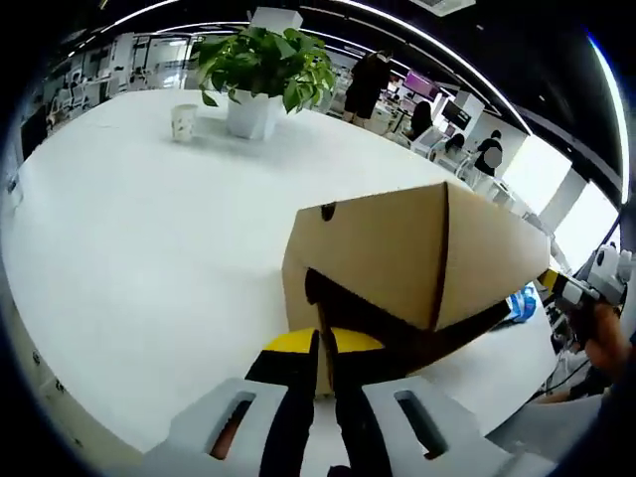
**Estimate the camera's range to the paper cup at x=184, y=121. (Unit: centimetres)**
33.4 centimetres.

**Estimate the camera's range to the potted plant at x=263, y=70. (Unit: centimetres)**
30.7 centimetres.

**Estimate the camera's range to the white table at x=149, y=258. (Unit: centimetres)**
18.4 centimetres.

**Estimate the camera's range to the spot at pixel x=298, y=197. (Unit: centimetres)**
35.9 centimetres.

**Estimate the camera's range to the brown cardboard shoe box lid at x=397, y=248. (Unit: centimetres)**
6.8 centimetres.

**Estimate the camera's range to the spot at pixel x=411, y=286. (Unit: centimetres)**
6.0 centimetres.

